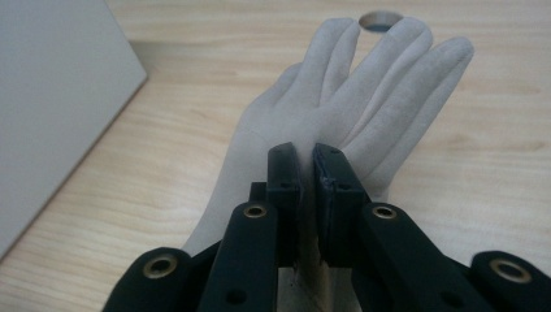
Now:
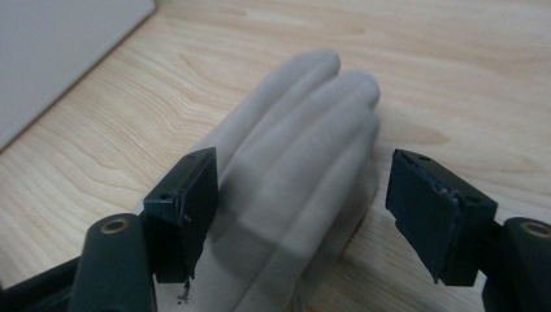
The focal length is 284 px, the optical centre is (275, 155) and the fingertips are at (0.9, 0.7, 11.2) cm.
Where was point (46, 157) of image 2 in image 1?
[92, 217]
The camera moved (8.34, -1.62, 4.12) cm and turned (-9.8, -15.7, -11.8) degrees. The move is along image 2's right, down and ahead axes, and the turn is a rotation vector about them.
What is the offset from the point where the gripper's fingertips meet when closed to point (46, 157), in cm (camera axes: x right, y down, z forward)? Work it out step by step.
In image 1: (92, 217)
Lens distortion: small
With the camera's turn undone = (92, 217) rotated by (9.8, 15.7, 11.8) degrees = (186, 137)
Parallax in x = 186 - 46 = 140 px
Pixels from centre = 186 - 275 = -89 px
Depth = (focal length * move right - pixels from centre * move ahead) / parallax = (284 * 8.34 - (-89) * 4.12) / 140 = (2368.56 - (-366.68)) / 140 = 2735.24 / 140 = 19.5 cm
Right of the camera ≈ -15.9 cm
Down from the camera ≈ 0.2 cm
From the fingertips = (right, down, depth) - fingertips = (-15.9, 0.2, 19.5) - (0.9, 0.7, 11.2) = (-16.8, -0.5, 8.3) cm
Between the fingers? no
